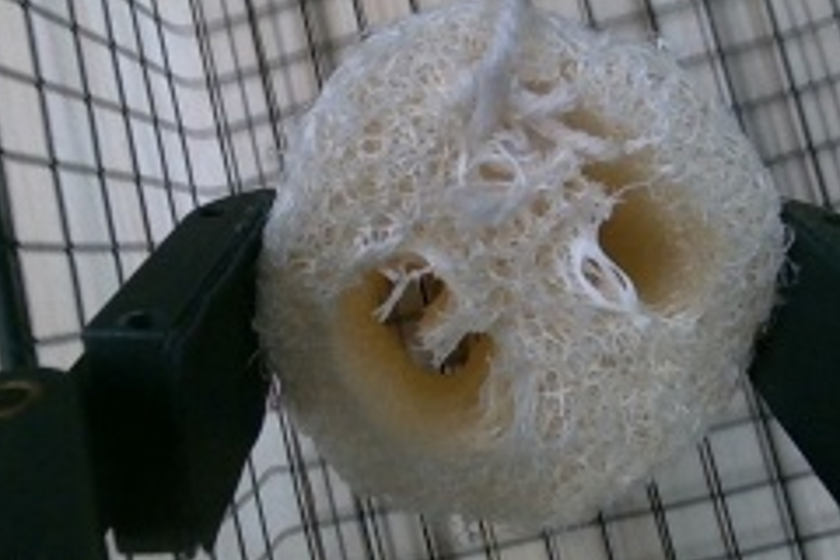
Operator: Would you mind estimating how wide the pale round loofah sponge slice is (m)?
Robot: Side to side, the width of the pale round loofah sponge slice is about 0.050 m.
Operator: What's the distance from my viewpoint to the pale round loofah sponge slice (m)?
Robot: The pale round loofah sponge slice is at a depth of 0.072 m.
